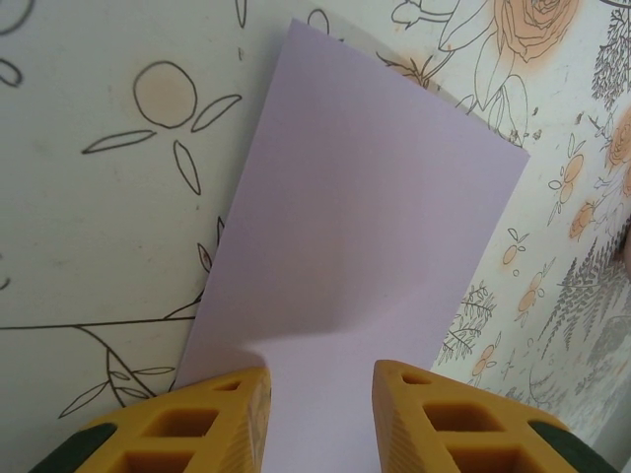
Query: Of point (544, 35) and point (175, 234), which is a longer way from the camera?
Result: My answer is point (544, 35).
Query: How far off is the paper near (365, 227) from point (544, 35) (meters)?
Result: Estimated: 0.074 m.
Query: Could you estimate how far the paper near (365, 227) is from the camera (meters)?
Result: Maybe 0.091 m.
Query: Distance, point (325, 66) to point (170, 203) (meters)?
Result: Straight line: 0.036 m.
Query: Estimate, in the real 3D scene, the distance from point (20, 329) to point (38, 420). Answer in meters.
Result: It comes to 0.019 m.
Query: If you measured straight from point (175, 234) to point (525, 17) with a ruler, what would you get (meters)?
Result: Approximately 0.099 m.
